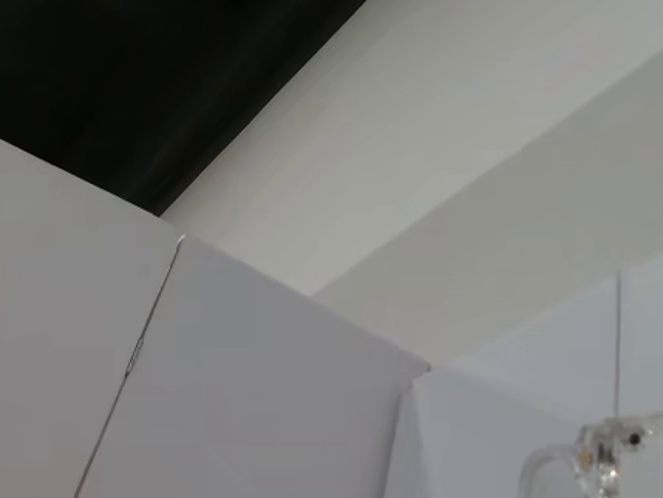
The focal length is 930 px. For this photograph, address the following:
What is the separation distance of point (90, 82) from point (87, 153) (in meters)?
0.352

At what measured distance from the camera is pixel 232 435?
3.721 feet

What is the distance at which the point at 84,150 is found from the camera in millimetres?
3614

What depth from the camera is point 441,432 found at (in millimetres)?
1205

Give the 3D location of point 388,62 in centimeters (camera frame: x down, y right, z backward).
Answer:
(-42.2, 12.9, -210.5)

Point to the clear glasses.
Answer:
(601,474)

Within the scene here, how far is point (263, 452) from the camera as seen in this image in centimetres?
115.2

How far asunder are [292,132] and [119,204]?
1.354m

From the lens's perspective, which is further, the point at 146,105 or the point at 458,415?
the point at 146,105

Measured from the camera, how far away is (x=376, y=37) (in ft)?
7.538

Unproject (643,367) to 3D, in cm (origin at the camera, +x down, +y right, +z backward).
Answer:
(12.5, 32.9, -98.4)

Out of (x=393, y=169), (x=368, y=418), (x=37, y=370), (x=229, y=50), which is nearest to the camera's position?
(x=37, y=370)

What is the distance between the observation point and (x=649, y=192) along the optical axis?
1111 mm

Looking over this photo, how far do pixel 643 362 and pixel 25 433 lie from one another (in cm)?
65.5

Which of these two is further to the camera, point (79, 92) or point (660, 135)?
point (79, 92)

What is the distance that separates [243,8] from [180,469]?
2.101m

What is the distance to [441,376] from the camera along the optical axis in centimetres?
127.8

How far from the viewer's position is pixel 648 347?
0.997 meters
